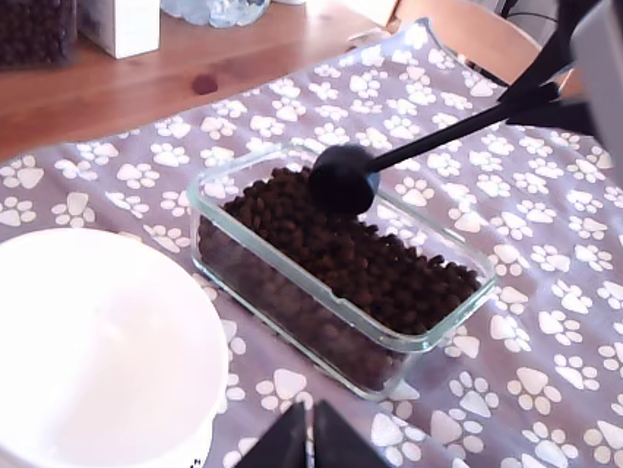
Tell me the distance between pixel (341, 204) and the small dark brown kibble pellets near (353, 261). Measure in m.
0.041
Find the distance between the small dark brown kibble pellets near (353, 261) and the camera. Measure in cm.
43.1
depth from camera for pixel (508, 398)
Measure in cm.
42.1
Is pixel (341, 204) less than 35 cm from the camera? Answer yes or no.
No
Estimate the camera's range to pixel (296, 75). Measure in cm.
70.1
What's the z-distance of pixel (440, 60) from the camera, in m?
0.793
